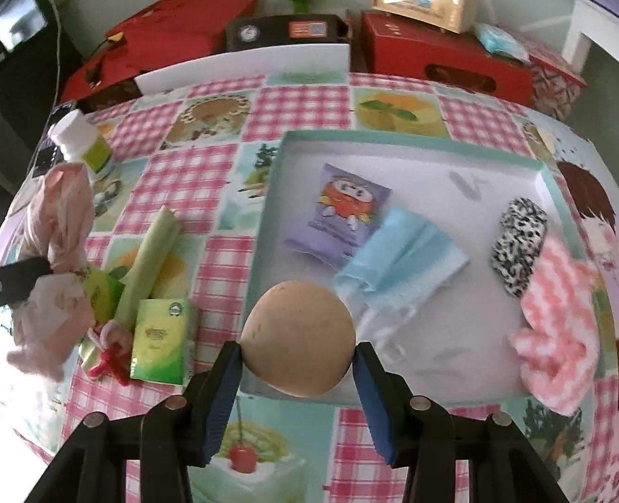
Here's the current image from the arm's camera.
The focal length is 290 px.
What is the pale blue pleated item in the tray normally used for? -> covering the nose and mouth
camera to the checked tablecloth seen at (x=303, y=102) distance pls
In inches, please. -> 13.1 inches.
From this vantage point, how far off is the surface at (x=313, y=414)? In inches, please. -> 6.6 inches.
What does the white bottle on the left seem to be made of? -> plastic
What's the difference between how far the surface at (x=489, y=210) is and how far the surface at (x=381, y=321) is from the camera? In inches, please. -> 2.5 inches.
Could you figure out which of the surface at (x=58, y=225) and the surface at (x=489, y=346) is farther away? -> The surface at (x=489, y=346).
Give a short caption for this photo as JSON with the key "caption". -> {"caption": "A robot gripper holds a round tan object above a cluttered table with a pink and white checked cloth"}
